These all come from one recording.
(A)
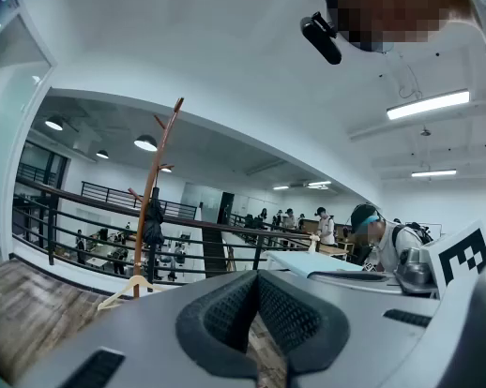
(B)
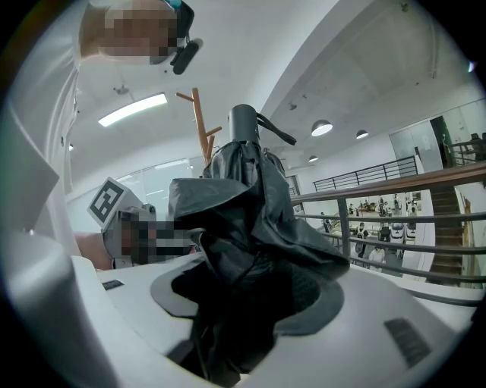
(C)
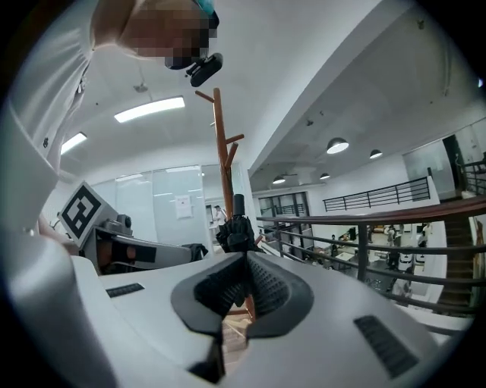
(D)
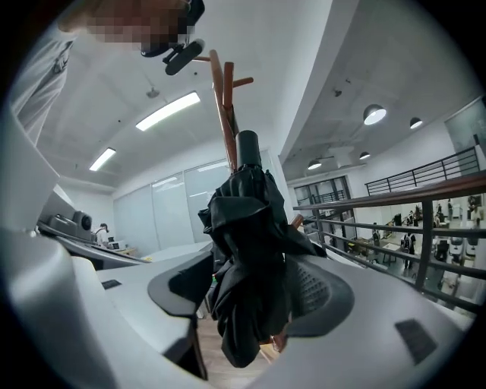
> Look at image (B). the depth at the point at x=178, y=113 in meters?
The range from the camera to the point at x=178, y=113 is 2.09 meters.
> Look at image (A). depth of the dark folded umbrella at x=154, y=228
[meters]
The dark folded umbrella at x=154, y=228 sits 0.71 meters from the camera.
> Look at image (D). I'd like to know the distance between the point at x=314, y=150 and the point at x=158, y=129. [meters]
Going straight from the point at x=314, y=150 to the point at x=158, y=129 covers 6.12 meters.
